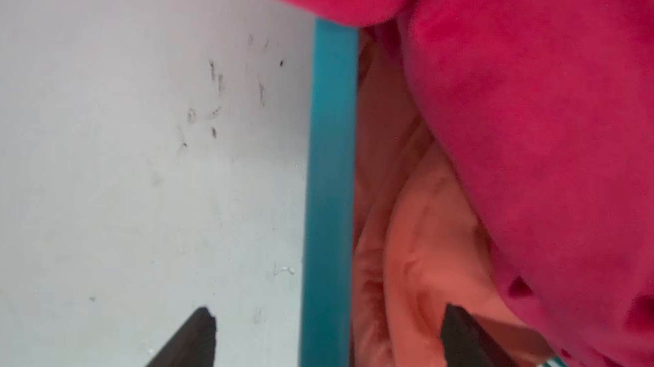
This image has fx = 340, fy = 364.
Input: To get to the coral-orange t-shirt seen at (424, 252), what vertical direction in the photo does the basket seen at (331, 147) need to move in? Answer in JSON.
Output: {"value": "down"}
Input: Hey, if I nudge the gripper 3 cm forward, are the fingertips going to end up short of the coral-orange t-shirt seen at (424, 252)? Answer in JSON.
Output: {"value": true}
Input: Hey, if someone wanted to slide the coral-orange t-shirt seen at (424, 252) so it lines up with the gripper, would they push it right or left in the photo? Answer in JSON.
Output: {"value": "left"}
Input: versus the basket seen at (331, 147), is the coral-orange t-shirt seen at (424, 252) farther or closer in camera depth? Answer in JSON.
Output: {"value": "farther"}
